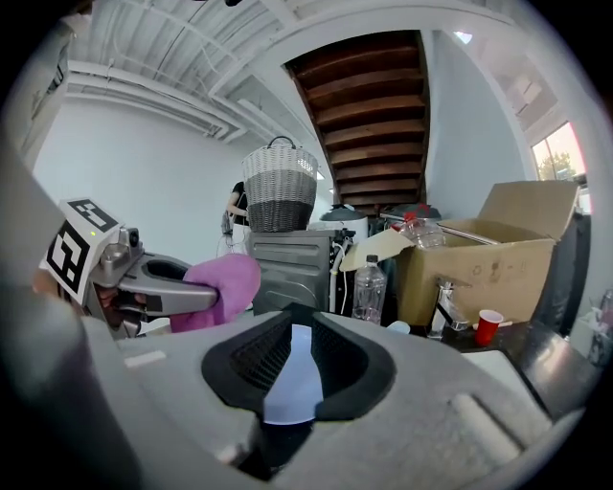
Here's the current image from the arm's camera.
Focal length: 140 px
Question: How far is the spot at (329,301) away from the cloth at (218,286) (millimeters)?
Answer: 567

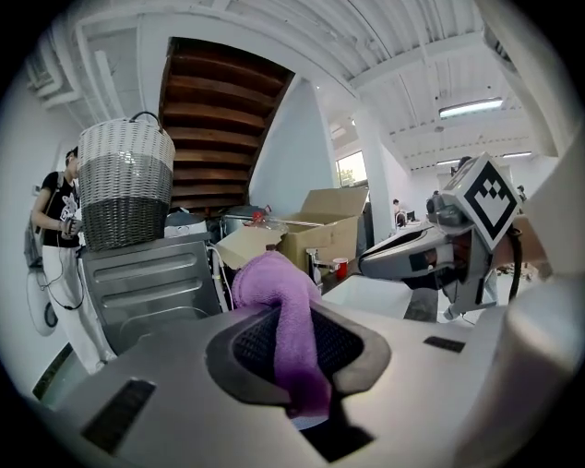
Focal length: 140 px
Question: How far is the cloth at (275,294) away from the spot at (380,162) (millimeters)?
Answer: 1989

